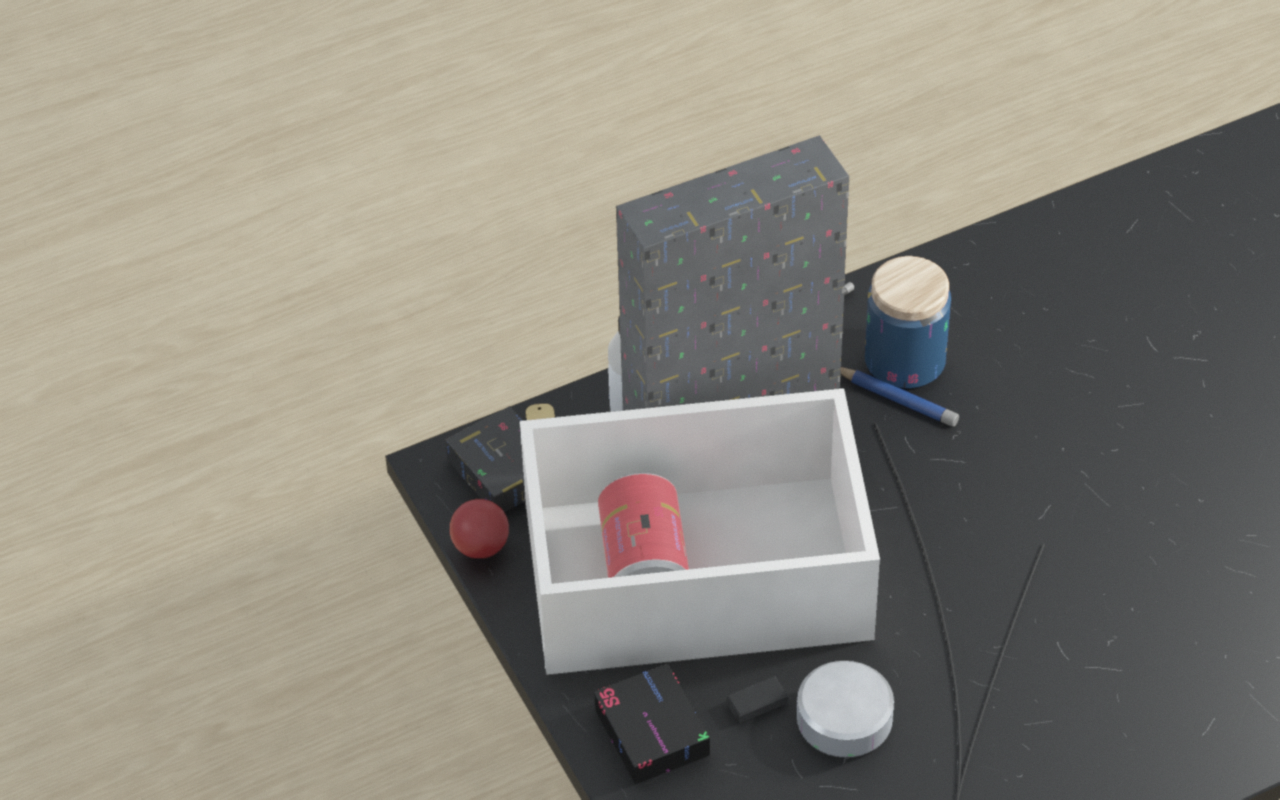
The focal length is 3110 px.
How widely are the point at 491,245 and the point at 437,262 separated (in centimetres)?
7.8

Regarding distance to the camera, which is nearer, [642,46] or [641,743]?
[641,743]

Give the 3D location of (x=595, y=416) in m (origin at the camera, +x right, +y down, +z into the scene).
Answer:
(-0.041, 0.015, 2.854)

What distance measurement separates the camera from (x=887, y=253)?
416.6cm

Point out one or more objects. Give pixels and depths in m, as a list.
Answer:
- box (651, 723): 2.742 m
- ball (479, 528): 2.862 m

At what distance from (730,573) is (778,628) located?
9.8cm

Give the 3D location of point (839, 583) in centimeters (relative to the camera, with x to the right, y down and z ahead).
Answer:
(17.7, 16.3, 276.1)

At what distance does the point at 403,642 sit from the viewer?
376.2cm

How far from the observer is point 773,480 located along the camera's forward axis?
2944 mm

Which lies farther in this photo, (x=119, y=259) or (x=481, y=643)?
(x=119, y=259)

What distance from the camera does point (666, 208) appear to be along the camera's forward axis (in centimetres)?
273.9

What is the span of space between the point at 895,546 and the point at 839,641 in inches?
4.91

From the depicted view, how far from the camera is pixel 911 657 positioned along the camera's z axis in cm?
281.9

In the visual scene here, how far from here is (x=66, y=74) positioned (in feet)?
14.51

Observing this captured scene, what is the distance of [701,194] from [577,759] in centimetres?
51.2

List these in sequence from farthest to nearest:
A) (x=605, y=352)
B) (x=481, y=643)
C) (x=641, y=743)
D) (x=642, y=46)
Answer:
(x=642, y=46) → (x=605, y=352) → (x=481, y=643) → (x=641, y=743)

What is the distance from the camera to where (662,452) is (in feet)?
9.49

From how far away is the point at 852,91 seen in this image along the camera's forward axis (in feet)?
14.34
